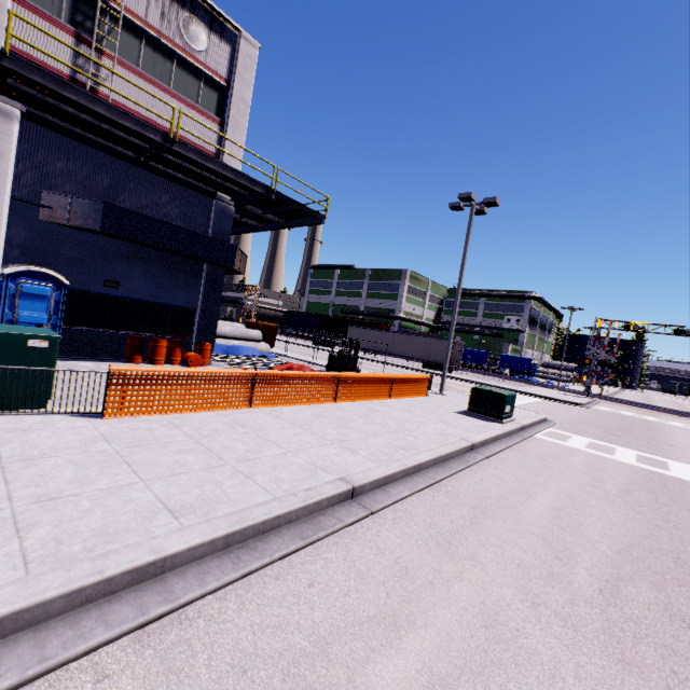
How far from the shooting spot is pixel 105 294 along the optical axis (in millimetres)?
13297

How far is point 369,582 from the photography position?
3729 millimetres

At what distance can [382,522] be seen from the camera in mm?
5000

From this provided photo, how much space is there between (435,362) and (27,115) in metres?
34.3

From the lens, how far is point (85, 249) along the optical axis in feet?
41.2

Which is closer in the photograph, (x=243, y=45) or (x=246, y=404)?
(x=246, y=404)

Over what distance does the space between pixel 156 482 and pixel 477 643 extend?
4071 millimetres

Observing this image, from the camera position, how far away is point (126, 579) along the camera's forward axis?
304 cm

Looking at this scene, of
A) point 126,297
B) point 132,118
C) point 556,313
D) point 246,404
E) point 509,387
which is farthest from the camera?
point 556,313

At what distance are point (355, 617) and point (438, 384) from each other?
23241mm

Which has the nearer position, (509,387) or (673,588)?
(673,588)

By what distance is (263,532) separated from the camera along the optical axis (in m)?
4.14

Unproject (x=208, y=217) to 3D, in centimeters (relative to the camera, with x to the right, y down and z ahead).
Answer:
(-620, -581, 1570)

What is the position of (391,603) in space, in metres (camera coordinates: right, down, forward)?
(0.47, 2.61, 3.49)

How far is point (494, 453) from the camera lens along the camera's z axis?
937cm

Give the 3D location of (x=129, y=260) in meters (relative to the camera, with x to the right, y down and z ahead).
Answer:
(-8.50, -3.34, 13.63)

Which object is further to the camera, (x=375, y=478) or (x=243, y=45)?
(x=243, y=45)

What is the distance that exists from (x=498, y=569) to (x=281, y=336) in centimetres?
6076

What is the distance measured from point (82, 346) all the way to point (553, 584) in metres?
15.4

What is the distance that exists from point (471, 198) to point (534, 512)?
1500cm

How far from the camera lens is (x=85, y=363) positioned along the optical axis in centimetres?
1200

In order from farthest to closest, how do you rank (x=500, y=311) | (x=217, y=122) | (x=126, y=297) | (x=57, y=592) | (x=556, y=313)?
1. (x=556, y=313)
2. (x=500, y=311)
3. (x=217, y=122)
4. (x=126, y=297)
5. (x=57, y=592)

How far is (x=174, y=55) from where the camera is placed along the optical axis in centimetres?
1387
